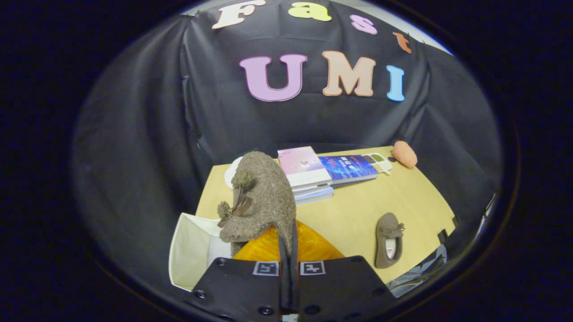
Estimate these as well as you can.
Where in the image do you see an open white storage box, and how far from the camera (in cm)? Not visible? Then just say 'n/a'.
x=190, y=250, 27.2 cm
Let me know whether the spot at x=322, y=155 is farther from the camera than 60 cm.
yes
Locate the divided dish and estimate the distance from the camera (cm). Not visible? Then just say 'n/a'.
n/a
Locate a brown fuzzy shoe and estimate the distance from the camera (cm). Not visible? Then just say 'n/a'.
x=262, y=197, 13.5 cm
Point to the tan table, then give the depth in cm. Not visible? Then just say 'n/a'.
x=358, y=210, 48.1 cm
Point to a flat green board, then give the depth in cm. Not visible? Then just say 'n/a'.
n/a
